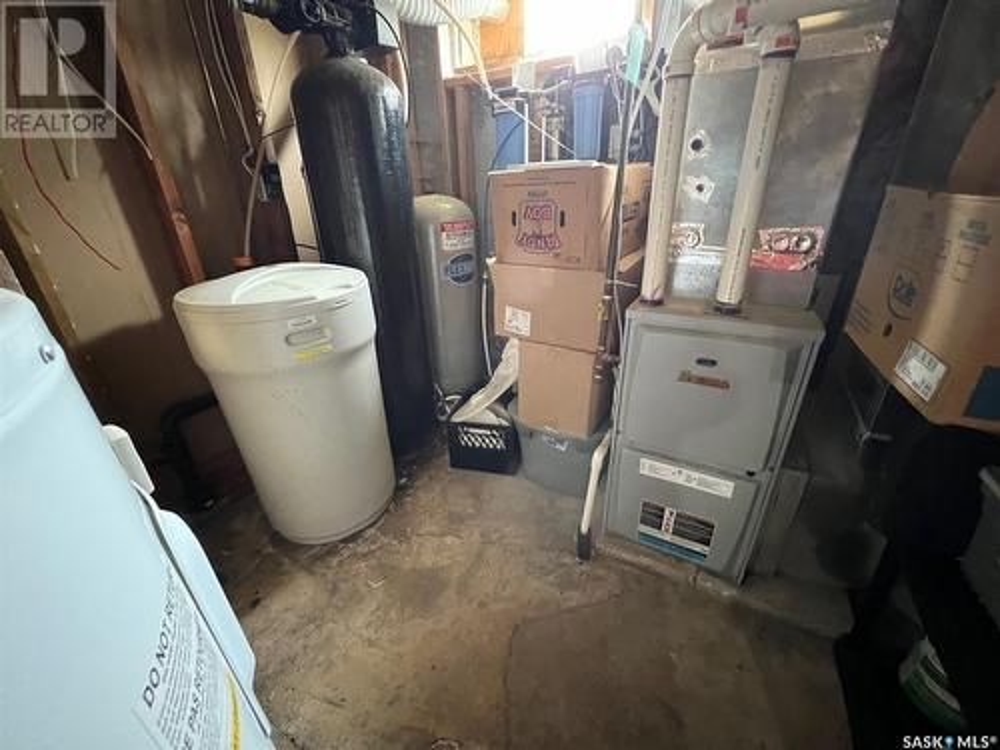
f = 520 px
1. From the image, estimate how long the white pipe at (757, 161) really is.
My estimate is 2.2 ft.
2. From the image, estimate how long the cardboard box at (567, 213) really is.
My estimate is 1.5 ft.
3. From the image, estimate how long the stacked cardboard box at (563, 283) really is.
My estimate is 2.7 ft.
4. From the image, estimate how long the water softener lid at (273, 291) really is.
My estimate is 1.8 ft.
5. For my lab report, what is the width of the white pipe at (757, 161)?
Looks like 0.2 ft.
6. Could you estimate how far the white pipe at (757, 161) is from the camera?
Depth: 3.9 ft.
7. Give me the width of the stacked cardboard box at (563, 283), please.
Roughly 1.5 ft.
